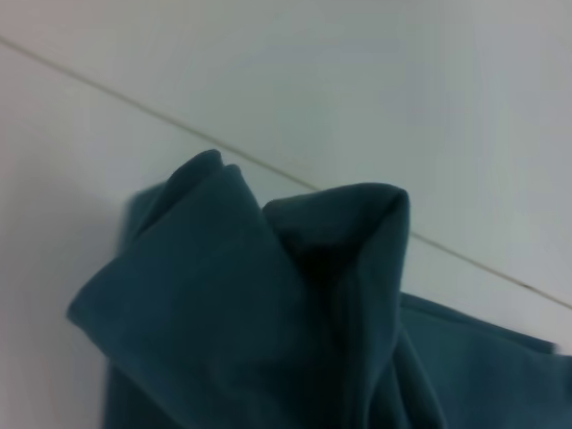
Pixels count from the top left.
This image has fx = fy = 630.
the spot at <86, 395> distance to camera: 253 mm
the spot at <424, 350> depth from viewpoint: 389 mm
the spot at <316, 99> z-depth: 427 mm
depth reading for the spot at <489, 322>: 451 mm
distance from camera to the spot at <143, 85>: 335 mm
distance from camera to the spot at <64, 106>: 298 mm
